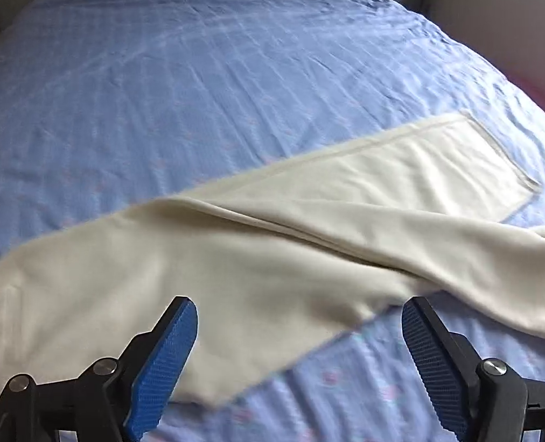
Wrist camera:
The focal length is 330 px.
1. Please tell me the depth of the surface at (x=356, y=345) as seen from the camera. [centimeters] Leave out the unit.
34.4
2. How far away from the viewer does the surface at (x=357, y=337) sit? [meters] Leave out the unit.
0.348
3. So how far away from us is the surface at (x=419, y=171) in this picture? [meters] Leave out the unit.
0.489
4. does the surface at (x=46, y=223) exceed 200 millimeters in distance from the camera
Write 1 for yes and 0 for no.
1
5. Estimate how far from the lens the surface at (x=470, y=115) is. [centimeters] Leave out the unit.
58.8
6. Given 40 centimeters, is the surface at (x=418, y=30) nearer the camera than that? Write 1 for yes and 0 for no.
0
